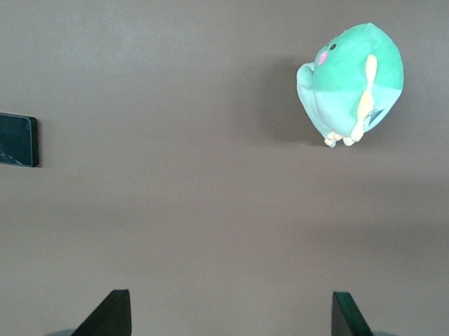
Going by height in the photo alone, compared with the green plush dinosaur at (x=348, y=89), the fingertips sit lower.
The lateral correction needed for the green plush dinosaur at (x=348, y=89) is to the right.
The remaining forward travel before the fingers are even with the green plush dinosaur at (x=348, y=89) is 22.6 centimeters.
